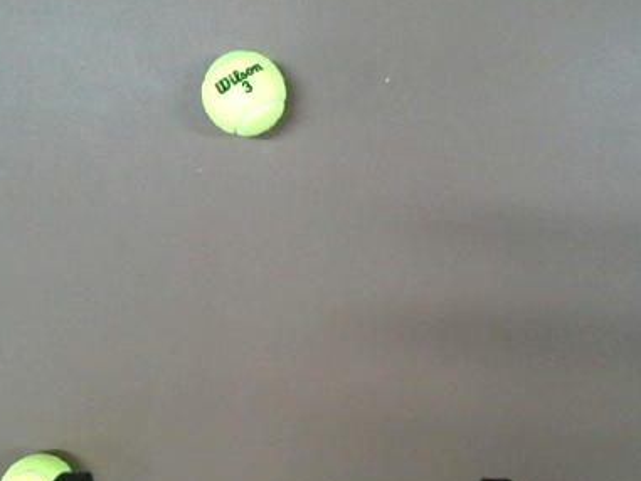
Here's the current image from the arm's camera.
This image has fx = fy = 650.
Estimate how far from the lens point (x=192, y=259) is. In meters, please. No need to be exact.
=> 0.60 m
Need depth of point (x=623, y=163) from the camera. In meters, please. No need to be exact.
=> 0.58 m
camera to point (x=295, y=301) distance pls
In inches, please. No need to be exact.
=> 24 in
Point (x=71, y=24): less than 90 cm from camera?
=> yes
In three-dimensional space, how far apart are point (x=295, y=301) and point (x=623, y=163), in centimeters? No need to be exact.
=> 32 cm
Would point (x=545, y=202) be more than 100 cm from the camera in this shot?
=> no
